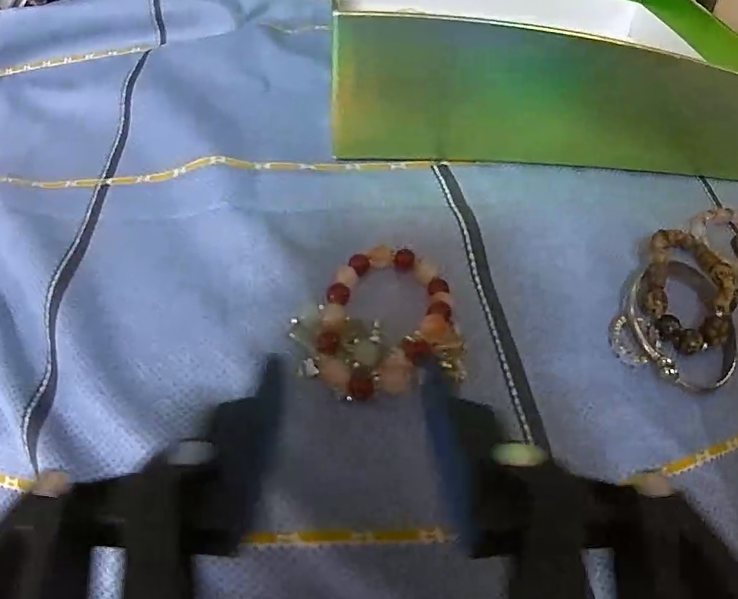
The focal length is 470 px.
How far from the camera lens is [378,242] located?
0.597 feet

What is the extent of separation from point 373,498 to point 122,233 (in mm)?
145

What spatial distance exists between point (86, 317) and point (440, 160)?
0.551 ft

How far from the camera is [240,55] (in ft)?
0.86

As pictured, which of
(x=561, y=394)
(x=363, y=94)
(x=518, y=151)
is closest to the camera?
(x=561, y=394)

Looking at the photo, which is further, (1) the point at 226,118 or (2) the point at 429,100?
(1) the point at 226,118

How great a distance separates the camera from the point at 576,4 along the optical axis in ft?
1.02

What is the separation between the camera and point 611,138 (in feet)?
0.66

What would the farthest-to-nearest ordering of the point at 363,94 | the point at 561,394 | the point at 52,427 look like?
the point at 363,94
the point at 561,394
the point at 52,427

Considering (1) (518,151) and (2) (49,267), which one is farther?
(1) (518,151)

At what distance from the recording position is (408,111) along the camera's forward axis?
187 millimetres

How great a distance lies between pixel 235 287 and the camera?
16.7 centimetres

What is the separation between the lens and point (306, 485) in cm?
12.9

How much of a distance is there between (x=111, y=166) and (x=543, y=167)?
0.22m

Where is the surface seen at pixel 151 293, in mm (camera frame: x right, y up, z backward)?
(-81, 1, -163)

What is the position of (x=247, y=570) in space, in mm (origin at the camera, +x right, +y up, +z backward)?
(-32, -77, -112)

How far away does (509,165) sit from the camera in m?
0.21

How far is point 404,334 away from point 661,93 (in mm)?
166

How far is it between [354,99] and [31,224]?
0.527ft

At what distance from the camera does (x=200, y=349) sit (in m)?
0.15

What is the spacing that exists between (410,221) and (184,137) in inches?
4.86

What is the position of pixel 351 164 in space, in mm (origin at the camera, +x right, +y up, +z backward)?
(-8, 61, -207)

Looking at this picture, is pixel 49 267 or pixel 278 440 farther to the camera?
pixel 49 267
